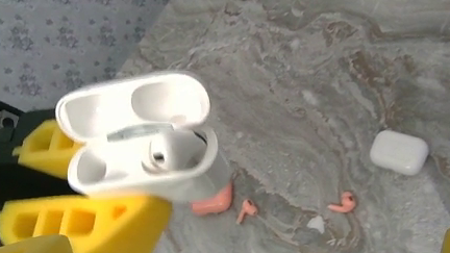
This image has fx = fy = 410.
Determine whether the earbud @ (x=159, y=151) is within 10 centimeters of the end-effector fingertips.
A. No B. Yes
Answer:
B. Yes
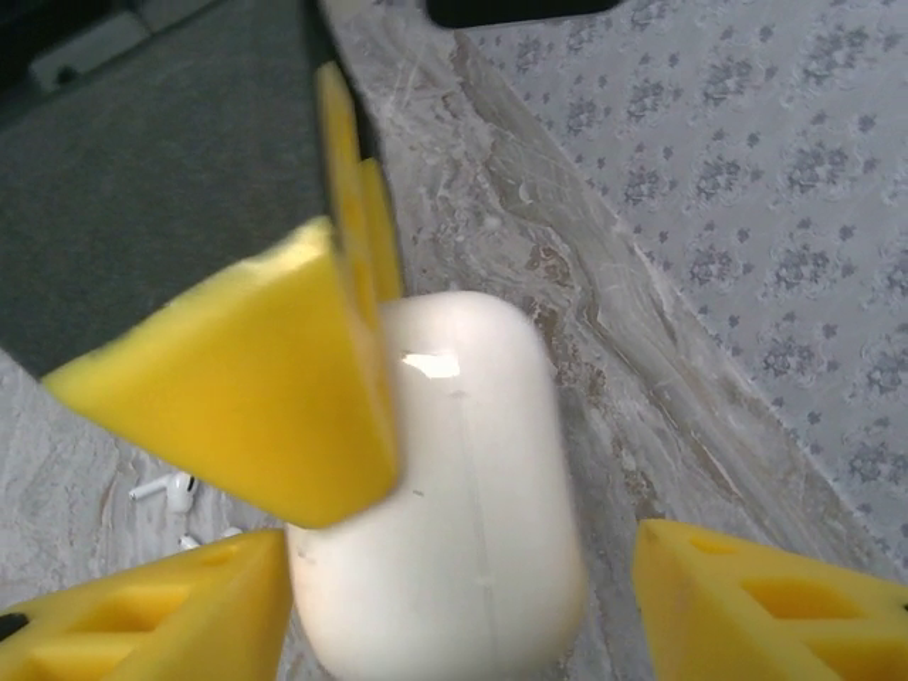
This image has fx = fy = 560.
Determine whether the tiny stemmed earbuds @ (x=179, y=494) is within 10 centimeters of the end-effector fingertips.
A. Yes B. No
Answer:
B. No
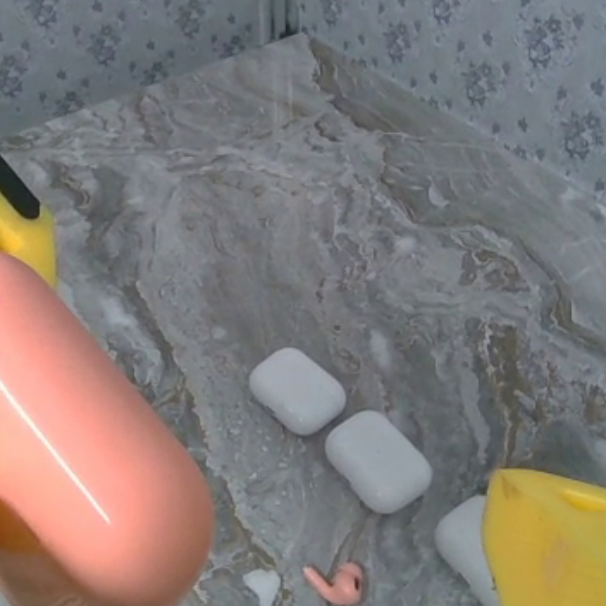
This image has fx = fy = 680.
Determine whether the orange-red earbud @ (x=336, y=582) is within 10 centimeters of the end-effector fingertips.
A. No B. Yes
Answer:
A. No
